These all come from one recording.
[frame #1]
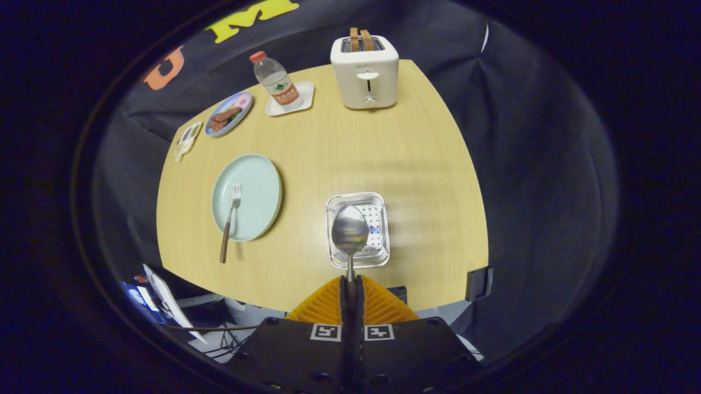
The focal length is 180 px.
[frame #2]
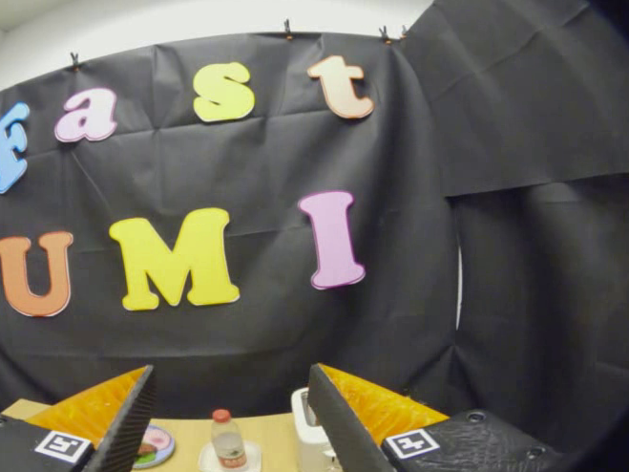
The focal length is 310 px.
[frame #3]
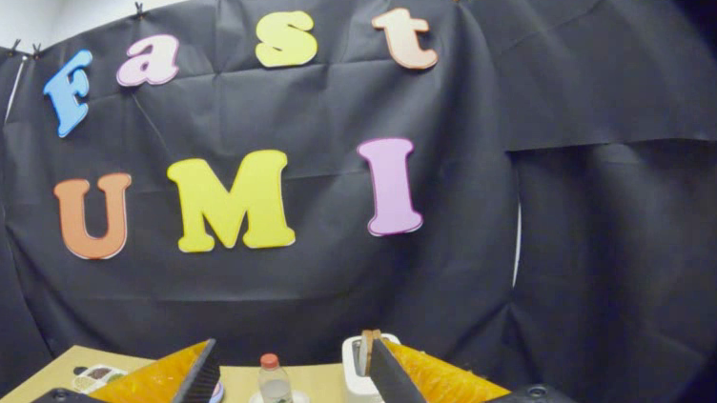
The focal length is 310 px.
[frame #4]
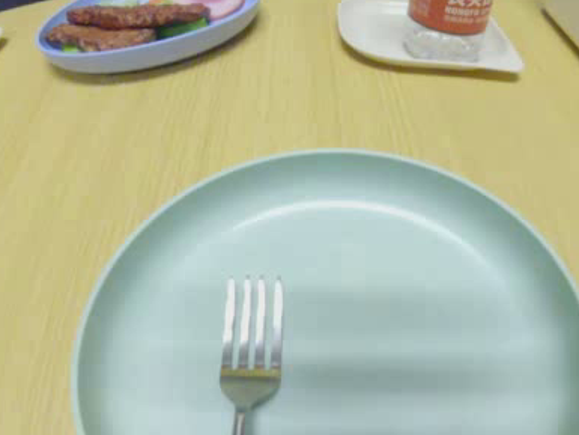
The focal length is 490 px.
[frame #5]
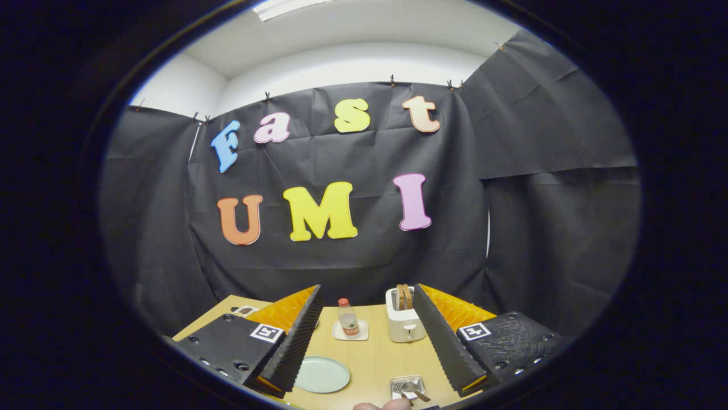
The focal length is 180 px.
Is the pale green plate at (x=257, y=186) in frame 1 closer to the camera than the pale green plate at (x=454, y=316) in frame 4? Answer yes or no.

no

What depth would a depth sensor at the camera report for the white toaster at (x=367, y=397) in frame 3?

0.415 metres

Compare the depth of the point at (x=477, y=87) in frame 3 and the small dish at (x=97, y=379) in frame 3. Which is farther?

the point at (x=477, y=87) in frame 3

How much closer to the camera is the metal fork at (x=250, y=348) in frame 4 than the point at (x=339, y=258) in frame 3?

0.635 metres

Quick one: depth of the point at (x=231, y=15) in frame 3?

0.776 metres

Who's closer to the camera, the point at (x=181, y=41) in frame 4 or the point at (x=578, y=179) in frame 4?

the point at (x=578, y=179) in frame 4

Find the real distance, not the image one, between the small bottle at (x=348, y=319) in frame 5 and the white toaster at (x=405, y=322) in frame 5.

0.180 metres

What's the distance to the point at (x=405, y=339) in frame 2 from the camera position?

0.883 metres

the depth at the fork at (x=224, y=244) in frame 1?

0.279 metres

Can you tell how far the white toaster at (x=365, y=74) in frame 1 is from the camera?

0.237 metres

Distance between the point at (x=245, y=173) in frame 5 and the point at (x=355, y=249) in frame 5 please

0.744 metres

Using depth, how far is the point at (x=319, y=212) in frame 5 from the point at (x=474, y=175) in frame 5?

0.807 metres

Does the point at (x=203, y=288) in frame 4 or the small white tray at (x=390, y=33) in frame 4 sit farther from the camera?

the small white tray at (x=390, y=33) in frame 4

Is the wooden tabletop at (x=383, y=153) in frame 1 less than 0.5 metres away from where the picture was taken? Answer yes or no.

yes

